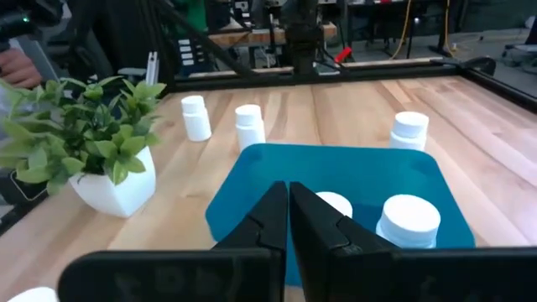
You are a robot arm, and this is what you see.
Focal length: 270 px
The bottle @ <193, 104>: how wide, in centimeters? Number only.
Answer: 4
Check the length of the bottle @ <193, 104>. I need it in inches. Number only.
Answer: 3
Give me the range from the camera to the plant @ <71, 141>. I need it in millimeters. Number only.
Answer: 261
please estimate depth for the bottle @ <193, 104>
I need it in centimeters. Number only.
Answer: 44
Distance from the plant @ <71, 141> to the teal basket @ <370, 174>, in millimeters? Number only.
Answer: 299
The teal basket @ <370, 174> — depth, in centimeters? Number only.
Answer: 28
